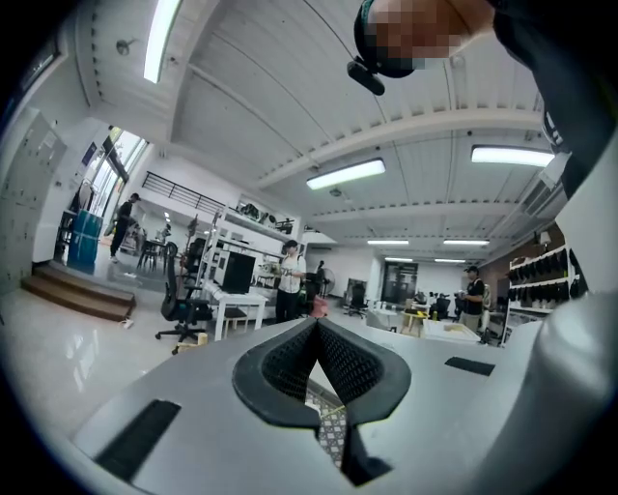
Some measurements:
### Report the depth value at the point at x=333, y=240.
Roughly 543.4 centimeters.

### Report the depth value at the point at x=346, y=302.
Roughly 557.4 centimeters.

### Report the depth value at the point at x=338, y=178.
Roughly 191.8 centimeters.

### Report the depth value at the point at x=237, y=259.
Roughly 159.4 centimeters.

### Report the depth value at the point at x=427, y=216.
Roughly 287.2 centimeters.

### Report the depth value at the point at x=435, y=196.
Roughly 219.2 centimeters.

